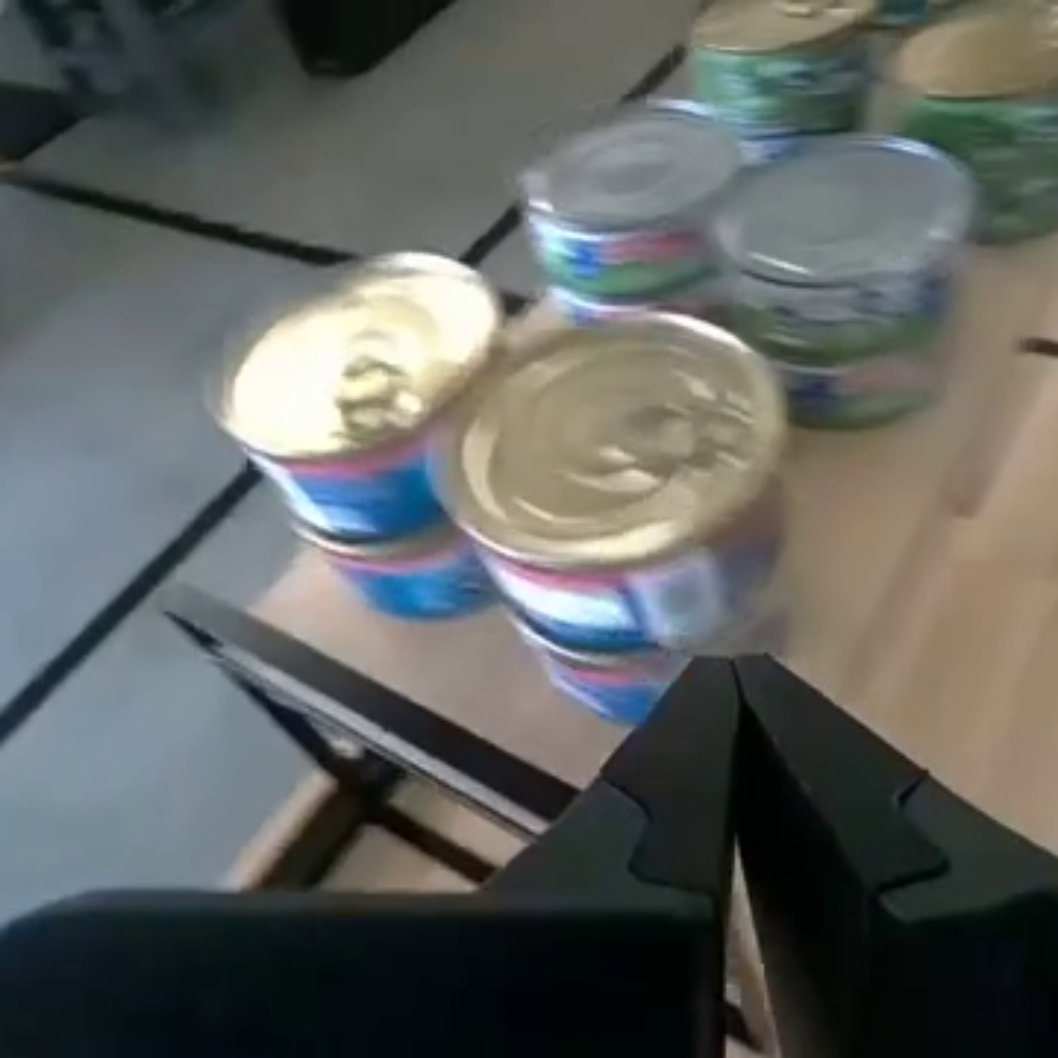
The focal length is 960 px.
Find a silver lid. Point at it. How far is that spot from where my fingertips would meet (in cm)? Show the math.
Where the fingertips would meet: at (741, 704), depth ≈ 11.0 cm
Silver lid: at (853, 210), depth ≈ 30.5 cm
Ahead = object depth - fingertip depth = 30.5 - 11.0 = 19.5 cm
Right of the fingertips ≈ 5.4 cm
Down from the fingertips ≈ -12.4 cm
Straight-line distance = √(ahead² + right² + down²) = √(19.5² + 5.4² + (-12.4)²) = 23.7 cm
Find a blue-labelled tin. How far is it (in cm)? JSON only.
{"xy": [421, 577], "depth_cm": 29.3}
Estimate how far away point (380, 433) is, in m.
0.26
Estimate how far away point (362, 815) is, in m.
0.44
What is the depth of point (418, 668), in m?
0.30
